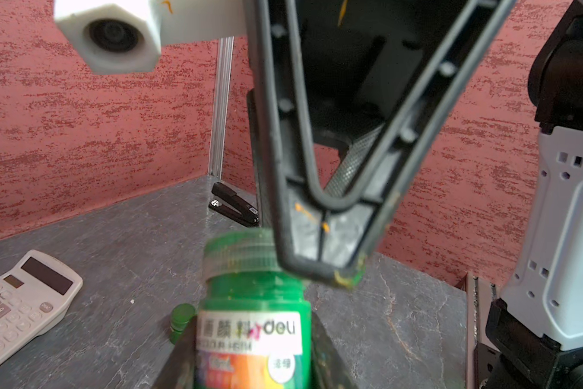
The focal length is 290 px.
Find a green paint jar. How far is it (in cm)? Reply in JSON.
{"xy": [254, 310], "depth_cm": 7.0}
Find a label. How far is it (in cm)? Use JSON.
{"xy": [248, 345], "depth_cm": 6.7}
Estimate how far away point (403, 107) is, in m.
0.06
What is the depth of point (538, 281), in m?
0.27
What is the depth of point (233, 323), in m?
0.07
